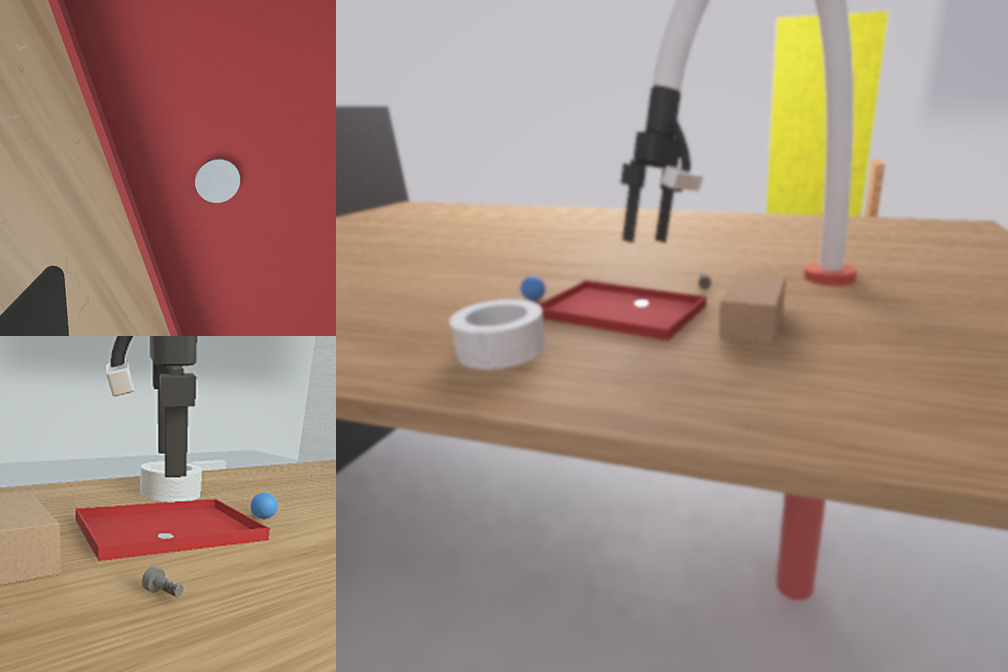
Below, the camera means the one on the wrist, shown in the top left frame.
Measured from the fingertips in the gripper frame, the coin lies 1 cm left, 1 cm up and 9 cm forward.
